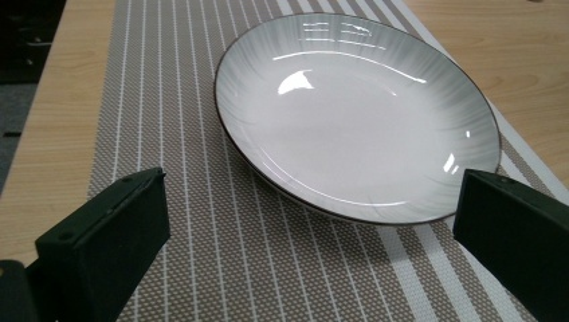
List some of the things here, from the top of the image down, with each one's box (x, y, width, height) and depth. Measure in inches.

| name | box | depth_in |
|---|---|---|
| gray striped placemat | [90, 0, 479, 321] | 5.9 |
| white oval plate | [216, 13, 285, 211] | 8.4 |

